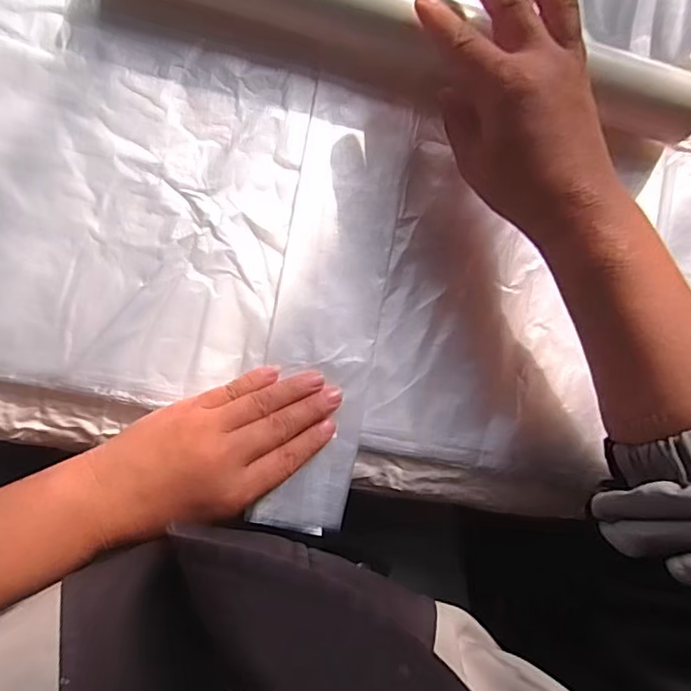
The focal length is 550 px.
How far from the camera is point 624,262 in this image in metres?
0.28

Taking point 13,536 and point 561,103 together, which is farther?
point 561,103

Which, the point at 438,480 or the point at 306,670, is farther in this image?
the point at 438,480

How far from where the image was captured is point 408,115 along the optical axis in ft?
1.16

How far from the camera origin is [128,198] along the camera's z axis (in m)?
0.31

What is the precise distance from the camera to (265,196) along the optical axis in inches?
13.00

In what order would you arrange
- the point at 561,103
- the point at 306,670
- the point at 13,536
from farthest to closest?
the point at 561,103
the point at 13,536
the point at 306,670

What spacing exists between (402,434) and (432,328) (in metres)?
0.07

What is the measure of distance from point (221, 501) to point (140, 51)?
10.33 inches

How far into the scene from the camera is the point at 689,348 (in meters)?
0.27

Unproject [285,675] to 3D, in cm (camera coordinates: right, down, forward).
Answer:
(-1.6, 8.7, 14.3)

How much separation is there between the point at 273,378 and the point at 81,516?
0.12m

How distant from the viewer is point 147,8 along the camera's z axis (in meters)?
0.32

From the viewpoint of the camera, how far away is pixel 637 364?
28.0cm

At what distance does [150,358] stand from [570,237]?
23.0 centimetres

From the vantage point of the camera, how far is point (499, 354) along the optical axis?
356mm

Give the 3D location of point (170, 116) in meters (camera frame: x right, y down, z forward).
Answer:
(-0.104, -0.134, 0.321)

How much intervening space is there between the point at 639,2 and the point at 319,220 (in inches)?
9.56

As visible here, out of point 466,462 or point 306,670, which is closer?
point 306,670

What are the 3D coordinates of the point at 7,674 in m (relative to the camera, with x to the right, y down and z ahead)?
(-0.116, 0.113, 0.175)

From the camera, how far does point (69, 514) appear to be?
10.01 inches

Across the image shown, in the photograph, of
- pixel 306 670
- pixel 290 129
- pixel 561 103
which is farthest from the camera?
pixel 290 129

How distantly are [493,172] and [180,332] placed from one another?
0.625 ft
